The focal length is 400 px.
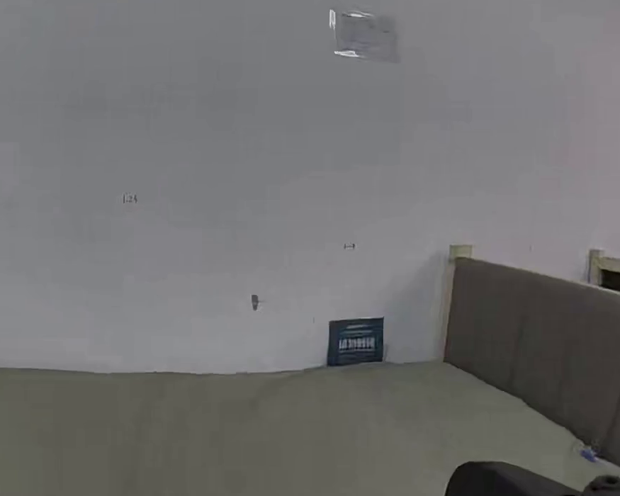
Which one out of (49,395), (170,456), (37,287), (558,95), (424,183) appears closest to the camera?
(170,456)

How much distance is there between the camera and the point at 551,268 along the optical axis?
5.012ft

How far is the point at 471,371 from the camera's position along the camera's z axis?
3.070ft

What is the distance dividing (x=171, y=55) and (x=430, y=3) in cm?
89.0

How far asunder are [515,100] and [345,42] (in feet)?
2.33

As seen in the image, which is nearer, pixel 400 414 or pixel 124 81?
pixel 400 414

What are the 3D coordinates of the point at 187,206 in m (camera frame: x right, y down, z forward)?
(-0.316, -0.110, 1.008)

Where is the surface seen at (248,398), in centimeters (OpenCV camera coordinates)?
(-12.9, 33.4, 84.5)

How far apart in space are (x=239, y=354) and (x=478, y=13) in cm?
144.4

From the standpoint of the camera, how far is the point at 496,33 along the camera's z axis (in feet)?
4.25

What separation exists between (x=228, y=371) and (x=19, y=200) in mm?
745

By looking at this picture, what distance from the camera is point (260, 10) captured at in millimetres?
1023

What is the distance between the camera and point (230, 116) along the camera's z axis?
3.365 ft

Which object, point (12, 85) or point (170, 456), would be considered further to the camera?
point (12, 85)

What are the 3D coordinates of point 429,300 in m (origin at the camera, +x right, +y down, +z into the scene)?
(0.402, 0.170, 1.310)

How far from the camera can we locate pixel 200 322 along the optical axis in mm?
1051

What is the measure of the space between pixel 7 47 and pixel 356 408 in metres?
1.26

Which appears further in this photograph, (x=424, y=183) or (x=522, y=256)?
(x=522, y=256)

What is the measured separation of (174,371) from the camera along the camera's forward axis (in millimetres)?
1030

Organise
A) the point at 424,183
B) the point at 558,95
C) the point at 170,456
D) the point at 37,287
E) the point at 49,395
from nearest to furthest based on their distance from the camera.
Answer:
1. the point at 170,456
2. the point at 49,395
3. the point at 37,287
4. the point at 424,183
5. the point at 558,95

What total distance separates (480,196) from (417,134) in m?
0.33

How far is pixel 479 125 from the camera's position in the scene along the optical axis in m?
1.32

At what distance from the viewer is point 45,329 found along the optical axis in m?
0.89
